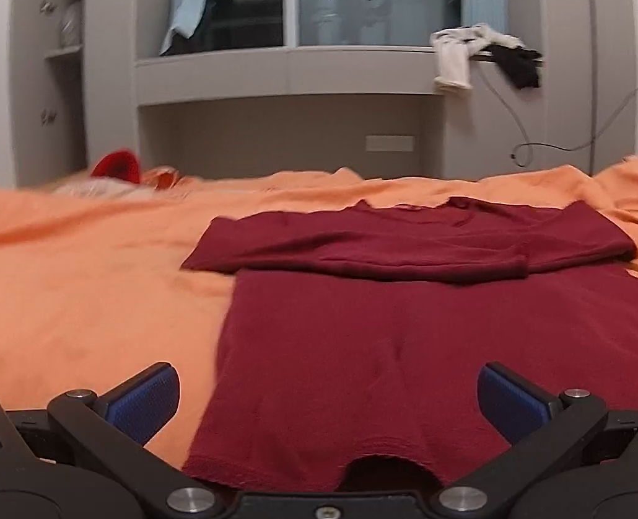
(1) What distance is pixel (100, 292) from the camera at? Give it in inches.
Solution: 13.5in
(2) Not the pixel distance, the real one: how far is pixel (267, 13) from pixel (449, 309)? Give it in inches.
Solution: 104.0in
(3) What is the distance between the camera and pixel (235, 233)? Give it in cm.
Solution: 51.0cm
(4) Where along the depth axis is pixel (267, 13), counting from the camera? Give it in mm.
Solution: 2449mm
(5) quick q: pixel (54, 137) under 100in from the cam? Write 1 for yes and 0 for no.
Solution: 1
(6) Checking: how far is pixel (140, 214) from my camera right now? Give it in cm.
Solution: 64.0cm
